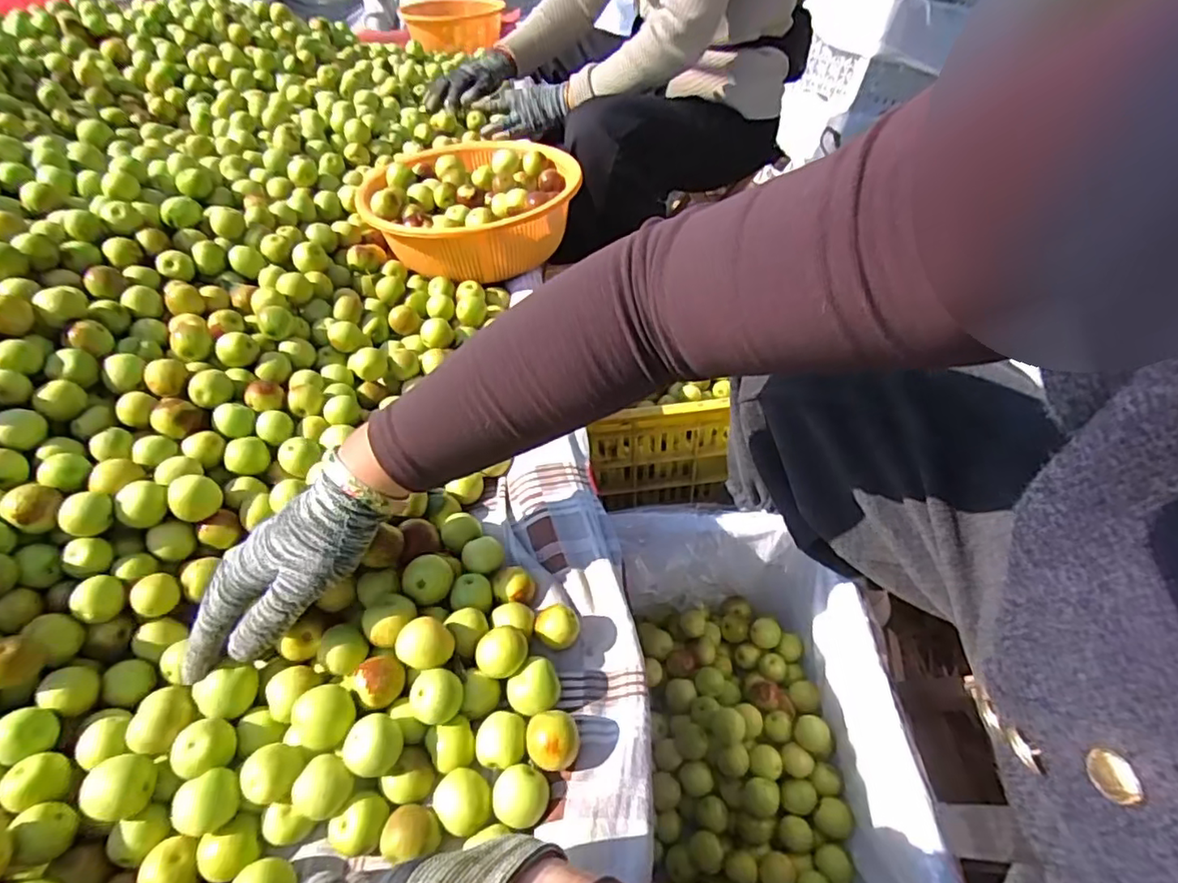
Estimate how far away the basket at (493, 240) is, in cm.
75.9
